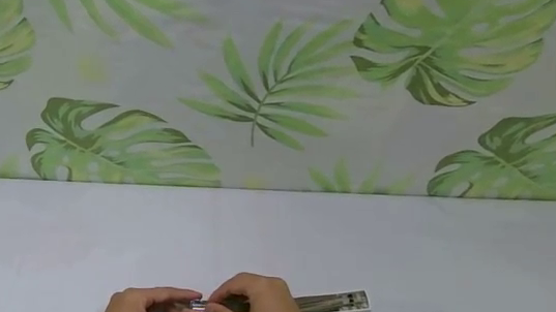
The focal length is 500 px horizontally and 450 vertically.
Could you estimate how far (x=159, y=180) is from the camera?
792 millimetres

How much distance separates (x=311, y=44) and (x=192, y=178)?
317mm

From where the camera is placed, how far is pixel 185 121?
0.682 meters

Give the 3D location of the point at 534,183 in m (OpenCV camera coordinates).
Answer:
(0.377, 0.041, 0.836)

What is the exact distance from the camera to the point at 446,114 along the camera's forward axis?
2.336ft

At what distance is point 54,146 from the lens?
0.728m

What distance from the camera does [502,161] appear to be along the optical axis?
79.4 centimetres

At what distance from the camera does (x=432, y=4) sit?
593mm

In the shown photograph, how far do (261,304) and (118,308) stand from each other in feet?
0.526

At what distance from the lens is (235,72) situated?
62.3cm

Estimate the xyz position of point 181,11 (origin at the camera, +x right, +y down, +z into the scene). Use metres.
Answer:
(-0.110, -0.185, 0.552)

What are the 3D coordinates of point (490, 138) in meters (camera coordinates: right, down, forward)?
(0.289, -0.031, 0.753)

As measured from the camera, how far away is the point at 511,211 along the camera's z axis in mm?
852

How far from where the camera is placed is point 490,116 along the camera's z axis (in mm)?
716
